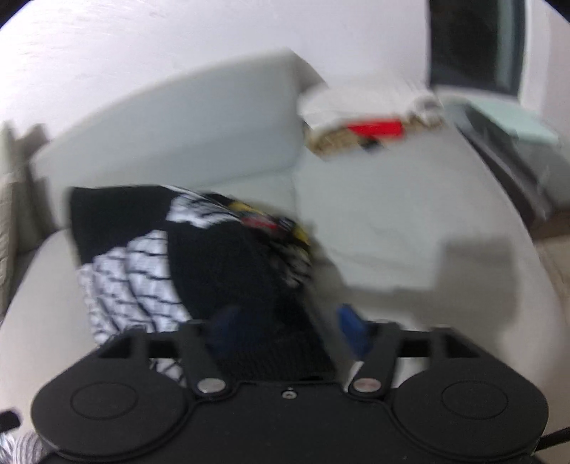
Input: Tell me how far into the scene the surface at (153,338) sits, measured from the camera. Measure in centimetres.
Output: approx. 8cm
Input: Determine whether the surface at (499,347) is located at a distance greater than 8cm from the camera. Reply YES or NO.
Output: YES
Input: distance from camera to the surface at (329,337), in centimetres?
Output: approx. 25cm
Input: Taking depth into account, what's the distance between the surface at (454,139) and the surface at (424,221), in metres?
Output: approx. 0.19m
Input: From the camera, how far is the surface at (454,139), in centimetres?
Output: approx. 35cm
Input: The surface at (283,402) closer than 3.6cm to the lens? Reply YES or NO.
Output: NO
